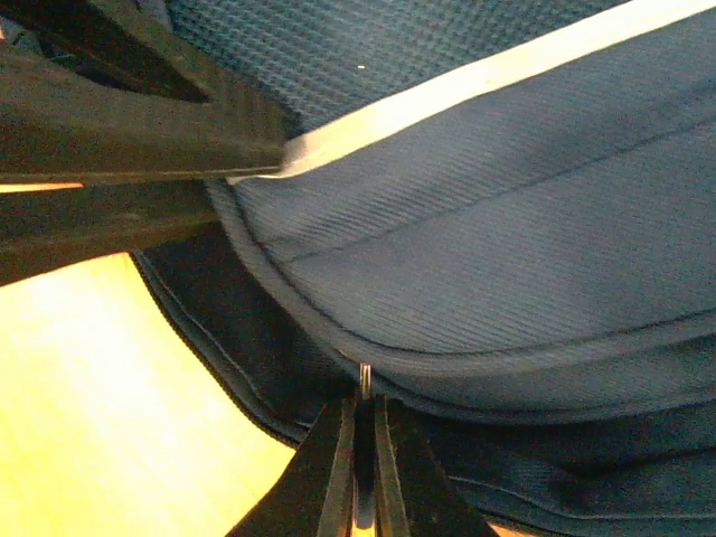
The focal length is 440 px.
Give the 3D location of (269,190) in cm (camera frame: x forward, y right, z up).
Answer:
(9.0, -1.8, 1.6)

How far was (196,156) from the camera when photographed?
7.2cm

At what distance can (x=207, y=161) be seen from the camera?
0.074 m

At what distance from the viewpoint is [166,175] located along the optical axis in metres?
0.073

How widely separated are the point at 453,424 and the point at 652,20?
0.107 meters

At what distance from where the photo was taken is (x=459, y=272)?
0.094m

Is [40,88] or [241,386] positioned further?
[241,386]

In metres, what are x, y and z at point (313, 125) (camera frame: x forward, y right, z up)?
(0.088, -0.009, 0.029)

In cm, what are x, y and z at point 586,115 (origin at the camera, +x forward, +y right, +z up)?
(8.5, 4.4, 3.0)

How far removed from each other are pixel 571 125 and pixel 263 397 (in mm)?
106

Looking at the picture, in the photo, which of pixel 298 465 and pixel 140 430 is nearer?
pixel 298 465

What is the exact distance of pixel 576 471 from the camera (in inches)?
4.97

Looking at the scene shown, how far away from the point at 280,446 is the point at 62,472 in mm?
86

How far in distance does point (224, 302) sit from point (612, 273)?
102 millimetres

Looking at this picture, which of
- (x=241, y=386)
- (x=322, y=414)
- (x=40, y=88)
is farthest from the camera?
(x=241, y=386)

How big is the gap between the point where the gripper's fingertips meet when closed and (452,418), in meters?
0.041

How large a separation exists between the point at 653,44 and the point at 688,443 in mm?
106

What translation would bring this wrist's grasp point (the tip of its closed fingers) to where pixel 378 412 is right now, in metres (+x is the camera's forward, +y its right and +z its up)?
(-0.012, 0.003, 0.006)

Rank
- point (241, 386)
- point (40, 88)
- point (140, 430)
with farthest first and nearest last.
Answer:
point (140, 430) > point (241, 386) > point (40, 88)

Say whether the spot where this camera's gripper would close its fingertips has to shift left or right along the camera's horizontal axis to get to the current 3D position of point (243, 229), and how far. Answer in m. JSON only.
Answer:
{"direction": "left", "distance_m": 0.025}

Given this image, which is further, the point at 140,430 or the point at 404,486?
the point at 140,430

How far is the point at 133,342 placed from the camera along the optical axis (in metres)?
0.171

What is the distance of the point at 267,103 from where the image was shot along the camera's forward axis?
87 mm

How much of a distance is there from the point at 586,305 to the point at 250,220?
0.074 metres

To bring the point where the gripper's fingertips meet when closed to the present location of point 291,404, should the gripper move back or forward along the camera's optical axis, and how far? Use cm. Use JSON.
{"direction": "forward", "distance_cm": 3.2}

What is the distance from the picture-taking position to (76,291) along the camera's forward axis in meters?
0.173

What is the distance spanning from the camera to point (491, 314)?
0.094m
